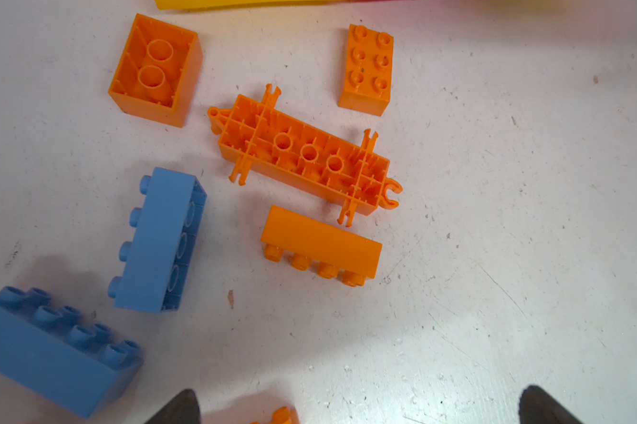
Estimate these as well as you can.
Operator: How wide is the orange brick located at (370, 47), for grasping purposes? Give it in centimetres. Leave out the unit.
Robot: 3.1
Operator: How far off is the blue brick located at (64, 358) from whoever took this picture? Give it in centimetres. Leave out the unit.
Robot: 13.5
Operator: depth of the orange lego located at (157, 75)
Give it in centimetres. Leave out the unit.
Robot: 17.9
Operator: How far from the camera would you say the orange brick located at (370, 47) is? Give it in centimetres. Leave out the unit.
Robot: 21.6
